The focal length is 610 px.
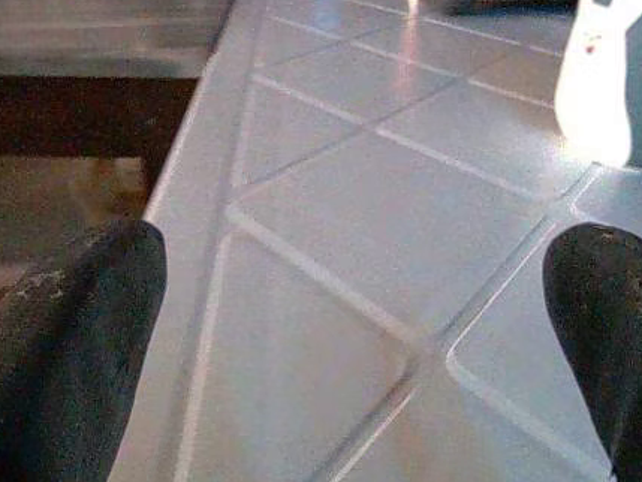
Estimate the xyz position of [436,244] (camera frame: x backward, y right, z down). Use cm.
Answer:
(-21.5, 4.1, 0.1)

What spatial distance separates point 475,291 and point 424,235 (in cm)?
3.3

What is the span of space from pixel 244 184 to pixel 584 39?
0.16 m

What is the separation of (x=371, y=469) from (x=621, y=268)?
3.21 inches

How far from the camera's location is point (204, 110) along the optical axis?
1.003 feet

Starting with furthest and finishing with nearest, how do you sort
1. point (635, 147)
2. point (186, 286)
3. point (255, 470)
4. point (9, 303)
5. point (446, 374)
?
point (635, 147) > point (186, 286) > point (446, 374) > point (255, 470) > point (9, 303)

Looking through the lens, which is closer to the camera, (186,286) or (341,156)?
(186,286)

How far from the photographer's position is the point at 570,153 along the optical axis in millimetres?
280

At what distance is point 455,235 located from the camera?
0.22 m

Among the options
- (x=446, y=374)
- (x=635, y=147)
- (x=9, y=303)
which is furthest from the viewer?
(x=635, y=147)

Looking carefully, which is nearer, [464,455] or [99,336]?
[99,336]

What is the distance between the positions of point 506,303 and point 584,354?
0.337ft

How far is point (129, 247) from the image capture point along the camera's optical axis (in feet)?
0.28

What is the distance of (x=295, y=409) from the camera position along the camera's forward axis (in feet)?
0.50

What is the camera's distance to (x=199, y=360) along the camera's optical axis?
166 mm

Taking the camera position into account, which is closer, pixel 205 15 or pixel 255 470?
pixel 255 470

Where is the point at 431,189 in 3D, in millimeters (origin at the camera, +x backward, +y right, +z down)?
(-247, 46, -21)

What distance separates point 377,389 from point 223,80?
0.24 meters

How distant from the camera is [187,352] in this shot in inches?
6.62

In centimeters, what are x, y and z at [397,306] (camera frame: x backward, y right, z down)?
(-18.8, 2.4, 2.0)

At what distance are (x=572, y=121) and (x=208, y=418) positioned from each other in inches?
8.30

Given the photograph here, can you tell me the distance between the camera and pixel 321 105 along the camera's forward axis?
316mm

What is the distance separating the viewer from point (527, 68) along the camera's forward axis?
15.00 inches
